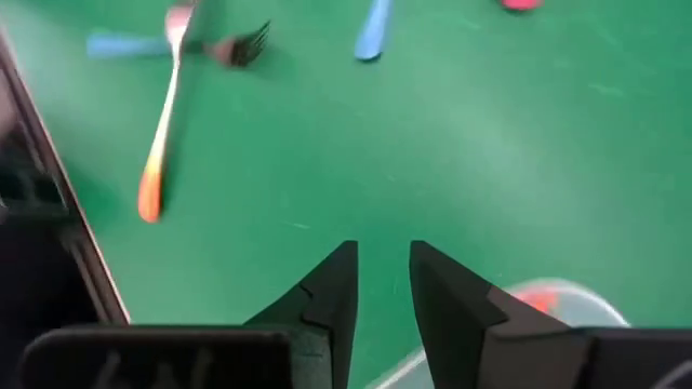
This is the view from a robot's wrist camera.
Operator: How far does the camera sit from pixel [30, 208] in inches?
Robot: 10.8
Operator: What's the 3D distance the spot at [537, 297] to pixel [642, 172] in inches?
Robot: 3.3
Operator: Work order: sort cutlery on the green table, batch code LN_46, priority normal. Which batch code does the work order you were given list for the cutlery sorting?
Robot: The work order lists batch code LN_46.
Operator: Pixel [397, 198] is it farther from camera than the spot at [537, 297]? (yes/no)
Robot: yes
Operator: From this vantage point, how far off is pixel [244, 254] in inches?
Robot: 9.8
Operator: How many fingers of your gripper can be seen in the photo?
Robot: Two of your gripper's fingers can be seen.
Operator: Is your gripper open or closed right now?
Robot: Your gripper is open, with a gap between its two fingers.
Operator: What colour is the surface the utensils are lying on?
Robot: Green
